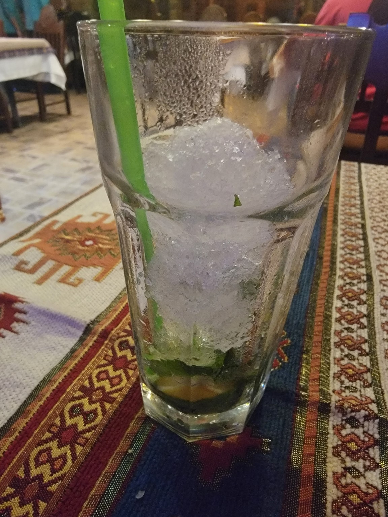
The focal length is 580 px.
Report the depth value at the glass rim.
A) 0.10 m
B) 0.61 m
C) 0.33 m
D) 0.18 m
D) 0.18 m
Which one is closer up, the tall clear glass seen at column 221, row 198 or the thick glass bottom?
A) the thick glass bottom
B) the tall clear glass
B) the tall clear glass
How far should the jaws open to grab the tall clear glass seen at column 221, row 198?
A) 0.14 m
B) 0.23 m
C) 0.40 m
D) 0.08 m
D) 0.08 m
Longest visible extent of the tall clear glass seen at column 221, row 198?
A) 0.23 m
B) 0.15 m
B) 0.15 m
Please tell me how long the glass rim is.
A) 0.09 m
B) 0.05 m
A) 0.09 m
